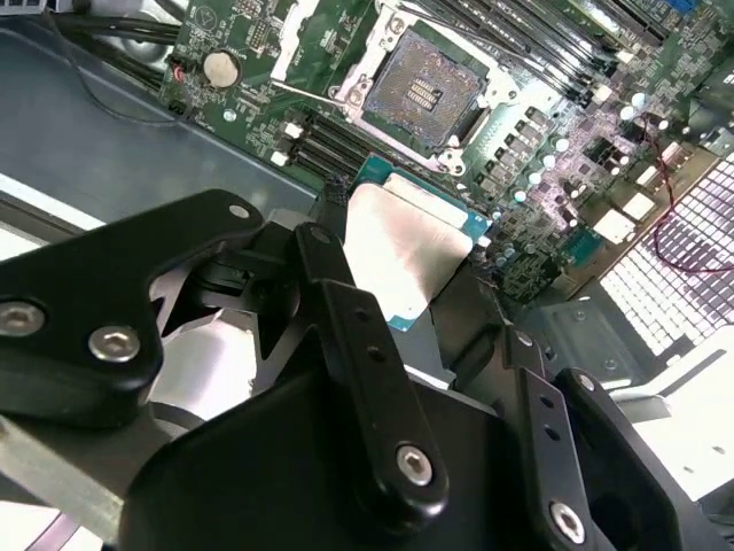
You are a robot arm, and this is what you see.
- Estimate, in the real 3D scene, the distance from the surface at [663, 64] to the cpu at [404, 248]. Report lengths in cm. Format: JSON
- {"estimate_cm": 23.9}
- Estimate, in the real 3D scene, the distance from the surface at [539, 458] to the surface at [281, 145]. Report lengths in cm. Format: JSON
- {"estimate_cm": 25.0}
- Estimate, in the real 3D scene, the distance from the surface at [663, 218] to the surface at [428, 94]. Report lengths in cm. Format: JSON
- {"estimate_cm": 16.6}
